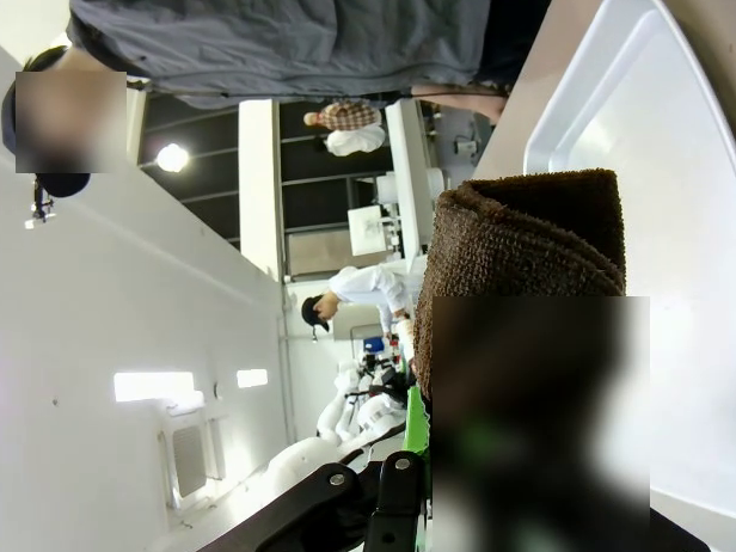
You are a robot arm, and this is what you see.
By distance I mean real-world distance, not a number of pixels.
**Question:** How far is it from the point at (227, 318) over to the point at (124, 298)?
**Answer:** My estimate is 5.4 feet.

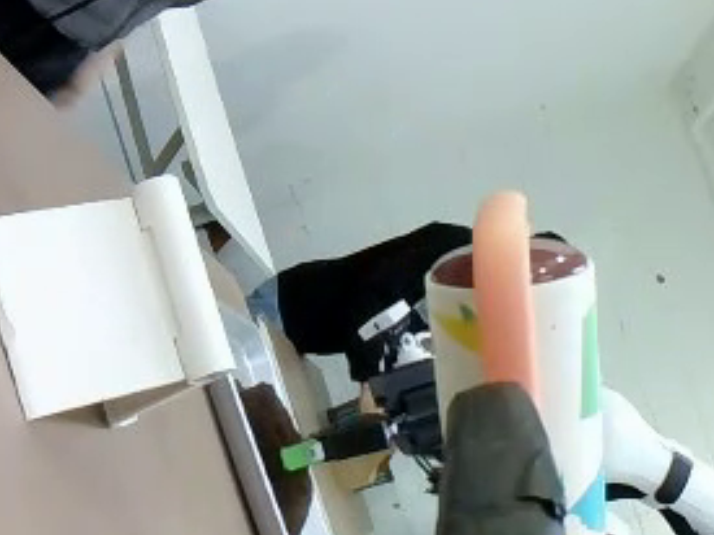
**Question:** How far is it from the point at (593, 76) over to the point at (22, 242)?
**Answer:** My estimate is 13.0 feet.

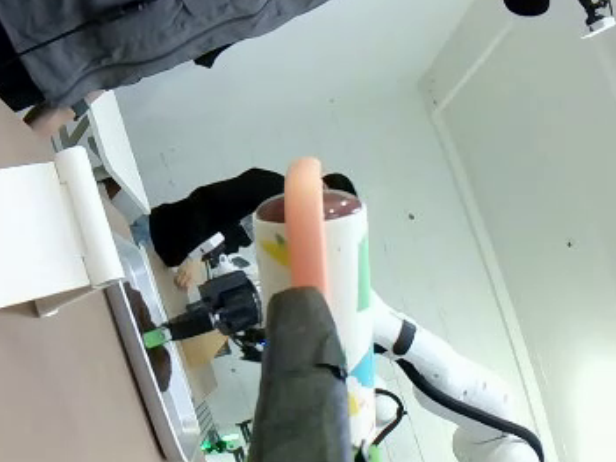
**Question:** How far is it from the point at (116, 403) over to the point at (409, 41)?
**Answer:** My estimate is 11.5 feet.

